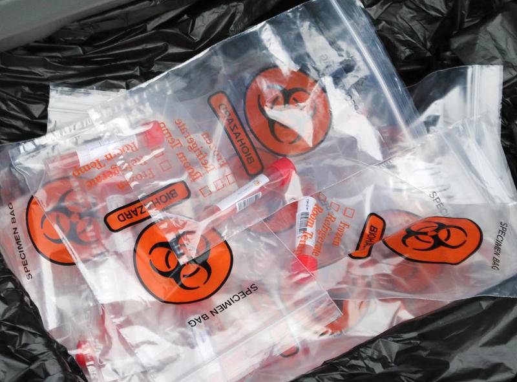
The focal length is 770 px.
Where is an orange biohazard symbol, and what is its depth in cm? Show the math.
Position in the image: (437, 240)
Edge pixels: (385, 244), (482, 237)
Size in pixels = √((482 - 385)² + (244 - 237)²) = 97 px
Real size ≈ 6.6 cm
Distance = focal length · real size / size in pixels = 770 · 6.6 / 97 = 52.4 cm
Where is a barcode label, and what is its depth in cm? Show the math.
Position in the image: (244, 194)
Edge pixels: (220, 209), (268, 178)
Size in pixels = √((268 - 220)² + (209 - 178)²) = 57 px
Real size ≈ 3.7 cm
Distance = focal length · real size / size in pixels = 770 · 3.7 / 57 = 50.0 cm
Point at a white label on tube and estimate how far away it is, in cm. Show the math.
Position in the image: (104, 148)
Edge pixels: (77, 156), (136, 139)
Size in pixels = √((136 - 77)² + (156 - 139)²) = 61 px
Real size ≈ 4.1 cm
Distance = focal length · real size / size in pixels = 770 · 4.1 / 61 = 51.8 cm
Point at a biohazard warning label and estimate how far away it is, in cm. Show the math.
Position in the image: (145, 204)
Edge pixels: (106, 225), (188, 187)
Size in pixels = √((188 - 106)² + (225 - 187)²) = 90 px
Real size ≈ 6.0 cm
Distance = focal length · real size / size in pixels = 770 · 6.0 / 90 = 51.3 cm
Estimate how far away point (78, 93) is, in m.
0.55
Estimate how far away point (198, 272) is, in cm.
50.9
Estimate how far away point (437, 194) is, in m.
0.52
